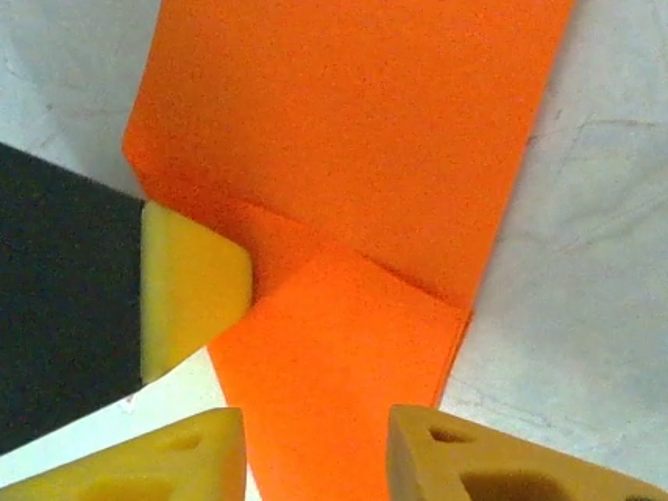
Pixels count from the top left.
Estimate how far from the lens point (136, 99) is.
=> In camera coordinates, point (136, 99) has a depth of 0.160 m.
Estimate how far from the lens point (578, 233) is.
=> In camera coordinates, point (578, 233) has a depth of 0.117 m.
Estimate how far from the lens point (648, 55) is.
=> In camera coordinates, point (648, 55) has a depth of 0.107 m.
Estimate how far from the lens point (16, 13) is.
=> In camera coordinates, point (16, 13) has a depth of 0.177 m.
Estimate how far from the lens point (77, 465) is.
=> In camera coordinates, point (77, 465) has a depth of 0.073 m.
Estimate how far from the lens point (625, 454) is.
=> In camera coordinates, point (625, 454) has a depth of 0.119 m.
